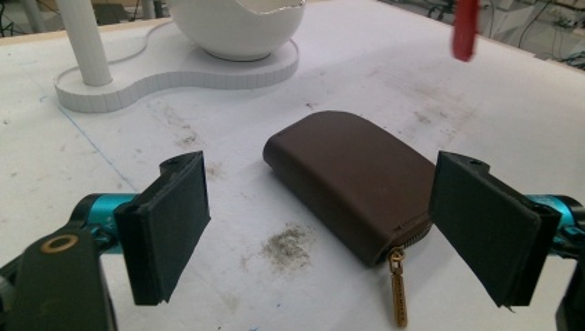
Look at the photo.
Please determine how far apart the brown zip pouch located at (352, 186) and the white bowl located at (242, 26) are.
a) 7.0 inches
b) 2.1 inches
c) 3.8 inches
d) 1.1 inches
a)
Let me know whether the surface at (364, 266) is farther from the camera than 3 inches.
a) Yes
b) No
a)
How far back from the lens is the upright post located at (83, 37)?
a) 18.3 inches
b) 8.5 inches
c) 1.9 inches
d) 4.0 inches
b)
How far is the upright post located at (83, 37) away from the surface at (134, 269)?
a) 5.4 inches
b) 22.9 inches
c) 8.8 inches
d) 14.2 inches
c)
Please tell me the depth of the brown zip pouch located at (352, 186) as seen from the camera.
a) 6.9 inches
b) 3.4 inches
a)
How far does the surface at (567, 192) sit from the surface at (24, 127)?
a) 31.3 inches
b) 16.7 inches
b)
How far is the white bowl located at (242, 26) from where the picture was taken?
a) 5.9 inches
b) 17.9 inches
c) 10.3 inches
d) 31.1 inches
c)
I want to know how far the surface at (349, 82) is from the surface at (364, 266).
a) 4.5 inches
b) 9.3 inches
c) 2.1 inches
b)
